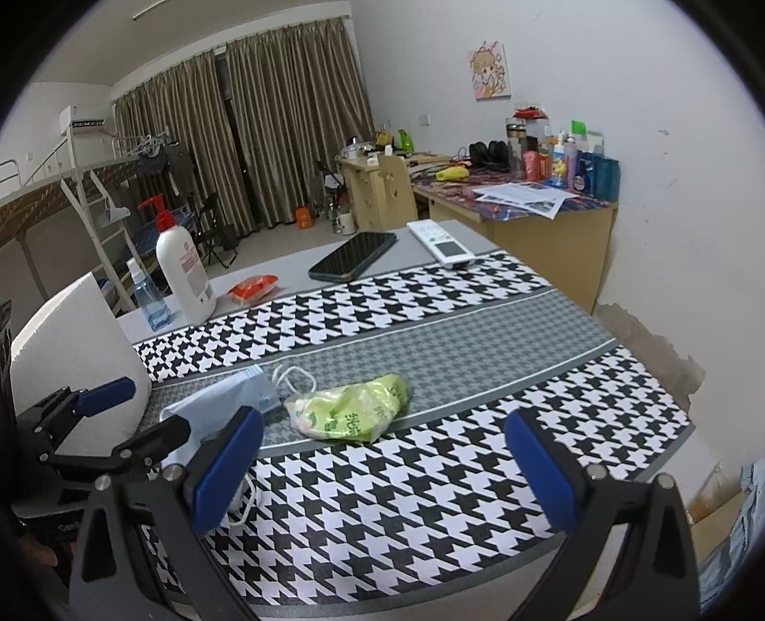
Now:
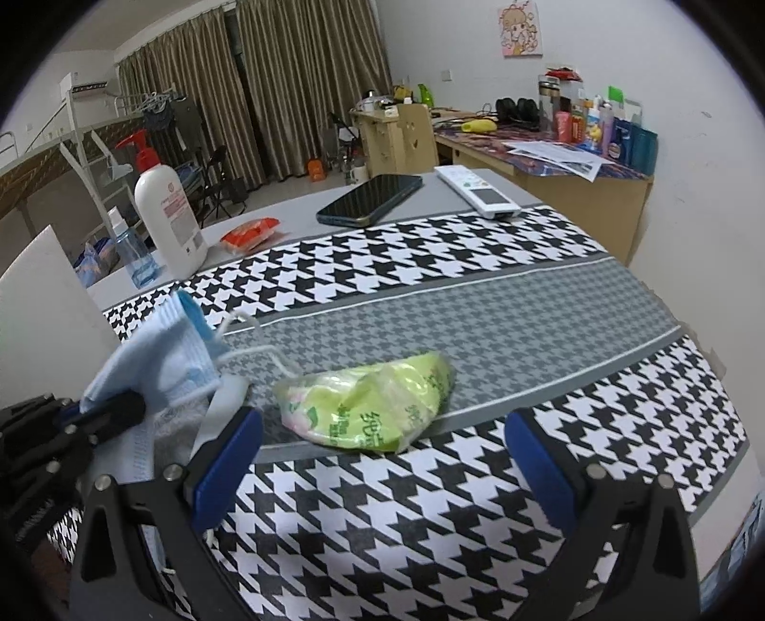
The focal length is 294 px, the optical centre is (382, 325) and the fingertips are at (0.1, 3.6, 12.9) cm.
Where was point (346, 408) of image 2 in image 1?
[335, 412]
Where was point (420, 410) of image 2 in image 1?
[384, 409]
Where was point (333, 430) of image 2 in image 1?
[327, 427]
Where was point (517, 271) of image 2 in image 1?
[467, 311]
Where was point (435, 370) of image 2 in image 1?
[395, 385]
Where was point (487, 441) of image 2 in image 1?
[435, 432]
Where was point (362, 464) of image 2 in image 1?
[347, 451]
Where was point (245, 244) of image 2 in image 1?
[251, 297]
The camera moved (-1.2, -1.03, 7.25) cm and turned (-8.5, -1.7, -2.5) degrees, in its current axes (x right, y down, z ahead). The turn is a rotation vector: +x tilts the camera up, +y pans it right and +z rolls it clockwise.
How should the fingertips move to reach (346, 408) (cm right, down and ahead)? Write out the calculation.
Same point in image 1: (335, 412)
Lens distortion: small
Corrected for the turn = (335, 412) rotated by (8.5, 1.7, 2.5) degrees = (343, 364)
Parallax in y = 364 - 408 = -44 px
Pixels from centre = 364 - 325 = 39 px
Depth = (focal length · move down - pixels from centre · move ahead) / parallax = (294 · (-1.03) - 39 · 7.25) / (-44) = (-302.82 - 282.75) / (-44) = -585.57 / (-44) = 13.3 cm
Right of the camera ≈ -1.7 cm
Down from the camera ≈ 3.9 cm
From the fingertips = (right, down, depth) - fingertips = (-1.7, 3.9, 13.3) - (0.1, 3.6, 12.9) = (-1.8, 0.3, 0.4) cm
Between the fingers? yes
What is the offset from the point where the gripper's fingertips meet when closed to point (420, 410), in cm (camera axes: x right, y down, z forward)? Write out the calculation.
Same point in image 1: (384, 409)
Lens distortion: small
Corrected for the turn = (384, 409) rotated by (8.5, 1.7, 2.5) degrees = (390, 364)
Parallax in y = 364 - 410 = -46 px
Pixels from centre = 364 - 325 = 39 px
Depth = (focal length · move down - pixels from centre · move ahead) / parallax = (294 · (-1.03) - 39 · 7.25) / (-46) = (-302.82 - 282.75) / (-46) = -585.57 / (-46) = 12.7 cm
Right of the camera = (x - centre x) · depth / focal length = (420 - 382) · 12.7 / 294 = 1.6 cm
Down from the camera = (y - centre y) · depth / focal length = (410 - 325) · 12.7 / 294 = 3.7 cm
From the fingertips = (right, down, depth) - fingertips = (1.6, 3.7, 12.7) - (0.1, 3.6, 12.9) = (1.5, 0.1, -0.2) cm
Between the fingers? yes
